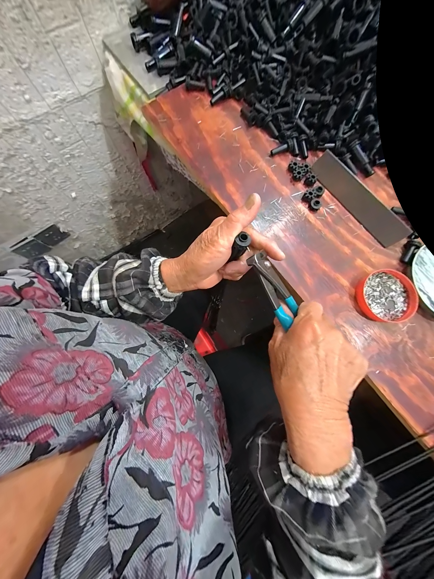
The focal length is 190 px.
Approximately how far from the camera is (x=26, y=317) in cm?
15.6

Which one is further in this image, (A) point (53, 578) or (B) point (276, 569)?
(B) point (276, 569)

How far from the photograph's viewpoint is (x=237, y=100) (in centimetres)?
37.6

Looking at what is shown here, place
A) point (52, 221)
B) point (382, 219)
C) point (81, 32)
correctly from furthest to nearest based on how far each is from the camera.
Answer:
point (52, 221), point (81, 32), point (382, 219)

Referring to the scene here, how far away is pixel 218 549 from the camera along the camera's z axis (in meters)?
0.17

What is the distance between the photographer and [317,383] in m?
0.16

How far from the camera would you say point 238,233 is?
0.672 ft

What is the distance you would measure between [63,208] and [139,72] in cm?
51.3

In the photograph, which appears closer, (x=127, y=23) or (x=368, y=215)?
(x=368, y=215)

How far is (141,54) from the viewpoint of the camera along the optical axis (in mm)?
413

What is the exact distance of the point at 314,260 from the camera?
31.9 cm

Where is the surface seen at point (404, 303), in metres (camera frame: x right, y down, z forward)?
(0.295, 0.022, 0.302)

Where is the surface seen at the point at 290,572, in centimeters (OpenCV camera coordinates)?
(6.1, 23.5, 16.0)

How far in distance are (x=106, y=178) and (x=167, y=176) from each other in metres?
0.26

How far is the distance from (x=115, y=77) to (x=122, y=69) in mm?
23

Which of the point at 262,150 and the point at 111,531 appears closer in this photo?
the point at 111,531

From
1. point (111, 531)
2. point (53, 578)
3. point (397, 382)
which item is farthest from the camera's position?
point (397, 382)

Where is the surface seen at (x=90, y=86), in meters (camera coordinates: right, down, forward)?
(-0.318, -0.509, 0.483)

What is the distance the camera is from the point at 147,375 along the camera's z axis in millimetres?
202

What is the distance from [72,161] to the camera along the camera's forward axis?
0.59 meters

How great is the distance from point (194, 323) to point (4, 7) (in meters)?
0.74

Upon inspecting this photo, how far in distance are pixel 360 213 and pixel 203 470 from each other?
42.9 centimetres

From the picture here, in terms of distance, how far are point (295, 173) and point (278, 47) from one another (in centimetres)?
25.7
